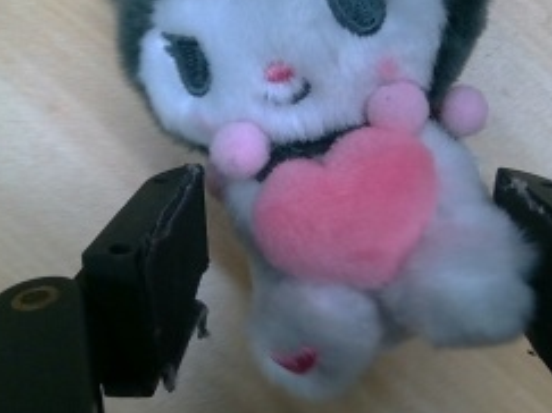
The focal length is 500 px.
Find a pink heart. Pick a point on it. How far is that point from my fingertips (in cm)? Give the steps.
Where the fingertips would meet: pixel (344, 212), depth ≈ 11.2 cm
Pink heart: pixel (344, 205), depth ≈ 8.7 cm
Ahead = object depth - fingertip depth = 8.7 - 11.2 = -2.5 cm
Right of the fingertips ≈ -0.2 cm
Down from the fingertips ≈ -0.3 cm
Total distance = √(ahead² + right² + down²) = √((-2.5)² + (-0.2)² + (-0.3)²) = 2.5 cm
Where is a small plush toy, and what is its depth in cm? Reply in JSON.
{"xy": [305, 14], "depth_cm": 9.1}
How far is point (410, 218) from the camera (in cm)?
8.7
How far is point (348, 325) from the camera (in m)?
0.089
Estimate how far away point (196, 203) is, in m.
0.093
